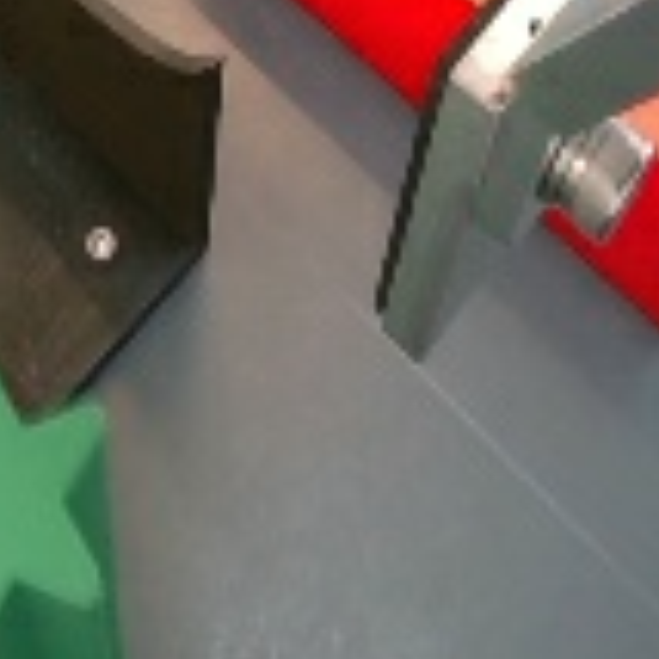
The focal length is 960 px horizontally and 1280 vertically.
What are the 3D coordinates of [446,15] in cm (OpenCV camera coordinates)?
(4.1, -8.5, 35.3)

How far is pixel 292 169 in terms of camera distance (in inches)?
14.33

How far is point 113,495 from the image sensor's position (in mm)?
301

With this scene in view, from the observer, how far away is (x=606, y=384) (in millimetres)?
349

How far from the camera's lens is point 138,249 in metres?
0.33

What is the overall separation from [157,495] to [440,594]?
0.294 ft

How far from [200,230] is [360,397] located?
0.07 m

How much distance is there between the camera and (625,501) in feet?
1.09

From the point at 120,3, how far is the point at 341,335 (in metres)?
0.14

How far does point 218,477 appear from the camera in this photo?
310 mm

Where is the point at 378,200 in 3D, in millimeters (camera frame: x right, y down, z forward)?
(17, -36, 365)

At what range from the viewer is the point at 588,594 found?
318 mm

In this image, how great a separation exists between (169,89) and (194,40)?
9.4 cm

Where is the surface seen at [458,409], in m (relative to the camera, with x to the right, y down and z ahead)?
(0.041, 0.019, 0.336)

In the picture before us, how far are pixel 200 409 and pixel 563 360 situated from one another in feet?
0.41

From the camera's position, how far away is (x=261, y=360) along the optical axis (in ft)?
1.08

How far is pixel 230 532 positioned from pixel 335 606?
0.04 metres

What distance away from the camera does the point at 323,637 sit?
0.30 meters
